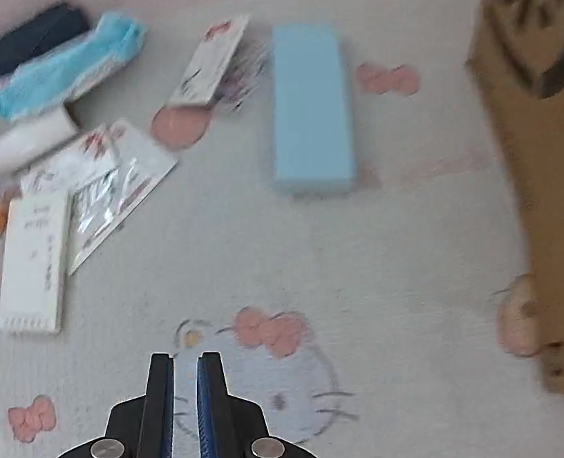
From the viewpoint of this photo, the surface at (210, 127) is 36.8 cm away.
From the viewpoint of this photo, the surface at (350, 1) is 39.2 cm away.
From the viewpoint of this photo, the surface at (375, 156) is 33.9 cm away.
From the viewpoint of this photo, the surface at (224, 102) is 37.3 cm away.
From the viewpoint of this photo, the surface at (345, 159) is 31.2 cm away.
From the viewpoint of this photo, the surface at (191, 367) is 30.2 cm away.
